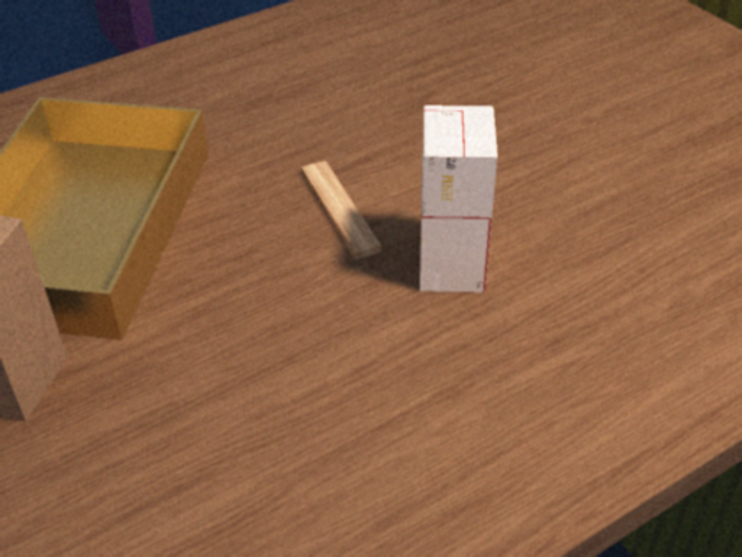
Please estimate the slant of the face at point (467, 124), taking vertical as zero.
90°
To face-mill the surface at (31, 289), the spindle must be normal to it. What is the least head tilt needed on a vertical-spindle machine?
90°
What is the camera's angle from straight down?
47°
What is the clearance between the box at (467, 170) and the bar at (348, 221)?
2.7 centimetres
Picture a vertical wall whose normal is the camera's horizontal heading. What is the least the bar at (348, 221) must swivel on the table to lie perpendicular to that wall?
22°
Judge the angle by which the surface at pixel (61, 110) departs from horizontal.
90°
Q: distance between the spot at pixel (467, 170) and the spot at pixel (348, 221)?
13.9 centimetres
